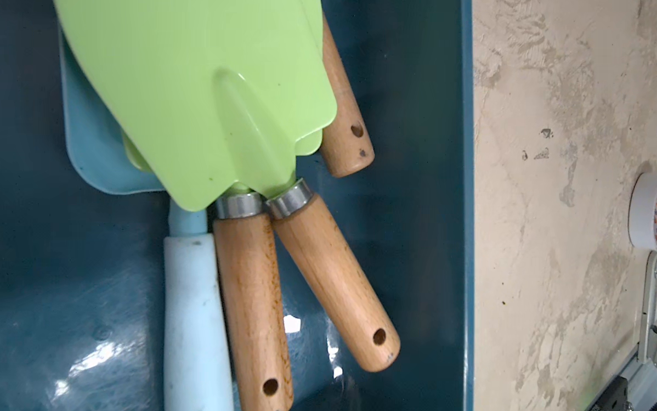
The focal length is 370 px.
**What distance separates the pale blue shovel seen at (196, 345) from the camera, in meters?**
0.144 m

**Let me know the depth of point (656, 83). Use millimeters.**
411 mm

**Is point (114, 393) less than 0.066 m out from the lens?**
nope

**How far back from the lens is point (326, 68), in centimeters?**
15.3 cm

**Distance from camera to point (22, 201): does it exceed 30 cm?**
nope

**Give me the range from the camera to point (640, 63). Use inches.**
14.8 in

